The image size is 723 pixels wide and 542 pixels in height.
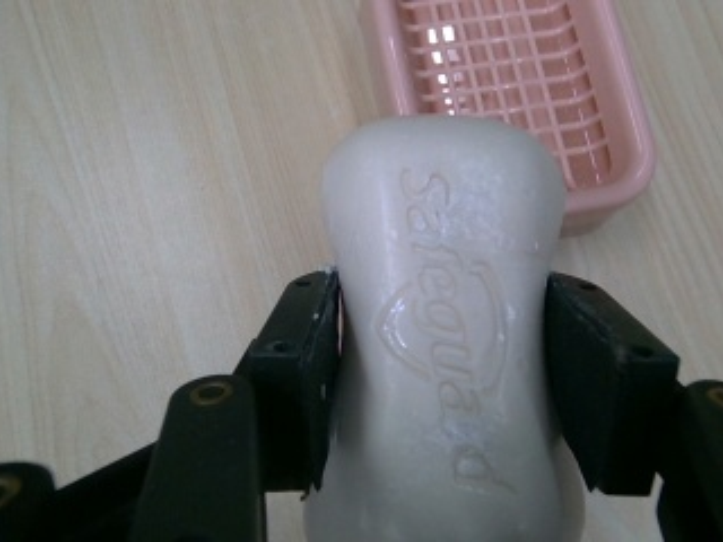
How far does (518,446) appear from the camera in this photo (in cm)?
7.5

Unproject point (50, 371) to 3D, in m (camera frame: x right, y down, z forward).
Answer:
(-0.111, 0.036, 0.182)

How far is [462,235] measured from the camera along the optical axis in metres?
0.079

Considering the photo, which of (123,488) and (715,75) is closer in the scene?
(123,488)

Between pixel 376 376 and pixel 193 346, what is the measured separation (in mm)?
123

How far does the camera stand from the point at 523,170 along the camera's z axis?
80 millimetres

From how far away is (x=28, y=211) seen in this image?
0.192 m

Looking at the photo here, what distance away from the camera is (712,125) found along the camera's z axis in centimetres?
19.7

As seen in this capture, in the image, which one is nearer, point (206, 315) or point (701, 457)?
point (701, 457)

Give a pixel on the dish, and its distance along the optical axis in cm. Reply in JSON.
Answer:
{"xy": [523, 77], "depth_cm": 18.4}

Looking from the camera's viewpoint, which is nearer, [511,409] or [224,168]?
[511,409]

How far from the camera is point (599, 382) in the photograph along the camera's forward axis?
0.226ft

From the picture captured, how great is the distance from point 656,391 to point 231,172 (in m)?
0.167

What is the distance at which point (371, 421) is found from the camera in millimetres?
77

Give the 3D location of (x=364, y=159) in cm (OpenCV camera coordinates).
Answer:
(0.1, -1.9, 8.2)

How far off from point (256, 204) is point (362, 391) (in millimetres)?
128

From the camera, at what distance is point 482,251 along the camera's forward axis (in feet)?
0.260
